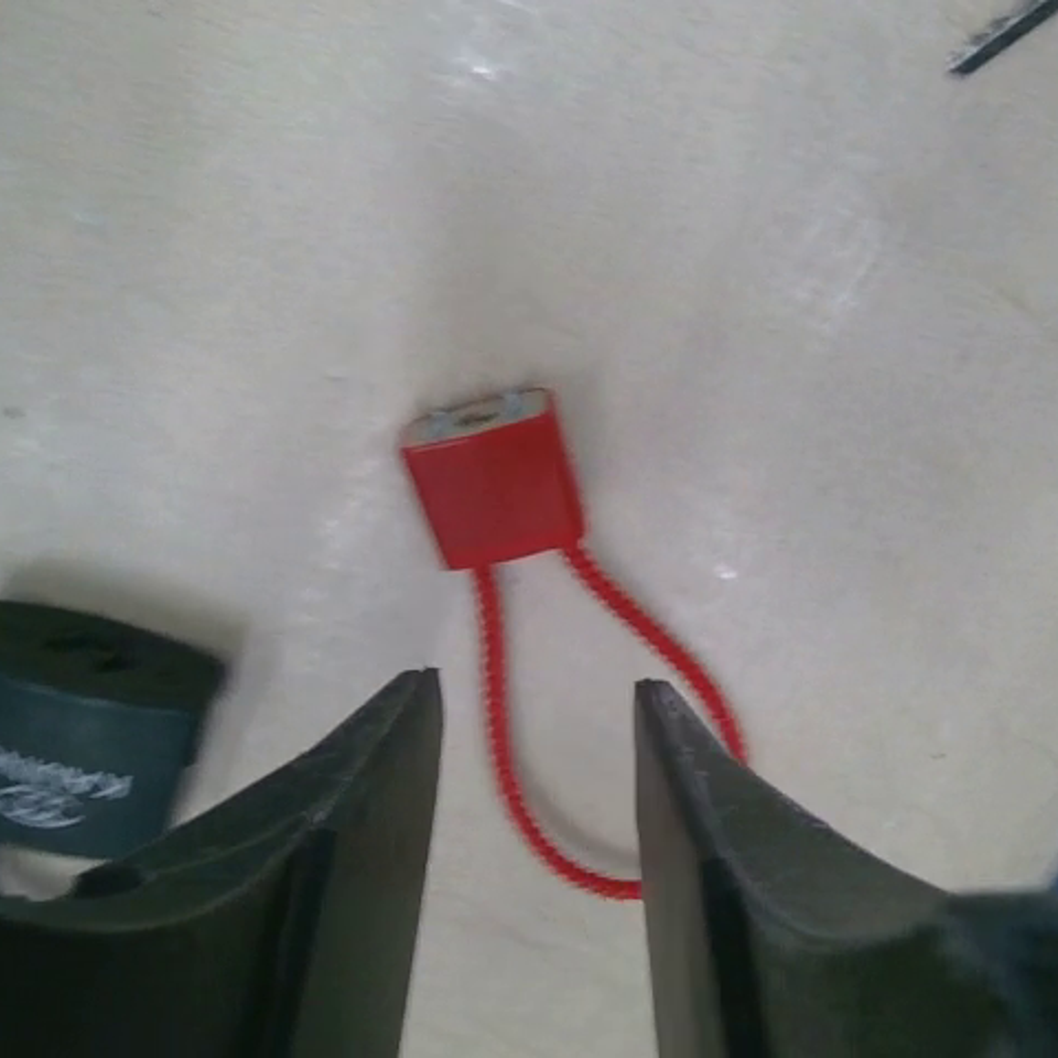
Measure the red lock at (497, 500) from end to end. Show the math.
Physical span: about 3.4 cm
Endpoints: (471, 404), (514, 559)
Span in the image = sqrt((514 - 471)^2 + (559 - 404)^2) = 161 px
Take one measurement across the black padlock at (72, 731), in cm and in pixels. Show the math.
Physical span: about 5.3 cm
Endpoints: (58, 852), (87, 613)
Span in the image = sqrt((87 - 58)^2 + (852 - 613)^2) = 241 px
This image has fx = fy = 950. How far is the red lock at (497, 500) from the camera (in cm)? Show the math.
Depth = focal length * physical span / span in the image = 950 * 3.4 / 161 = 20.1 cm
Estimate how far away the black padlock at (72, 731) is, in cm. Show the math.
Depth = focal length * physical span / span in the image = 950 * 5.3 / 241 = 20.9 cm
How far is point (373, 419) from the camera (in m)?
0.209
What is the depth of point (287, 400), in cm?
20.5
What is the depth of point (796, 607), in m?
0.234
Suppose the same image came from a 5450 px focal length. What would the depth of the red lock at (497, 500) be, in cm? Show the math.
Depth = focal length * physical span / span in the image = 5450 * 3.4 / 161 = 115.1 cm
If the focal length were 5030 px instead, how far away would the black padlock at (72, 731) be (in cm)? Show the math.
Depth = focal length * physical span / span in the image = 5030 * 5.3 / 241 = 110.6 cm
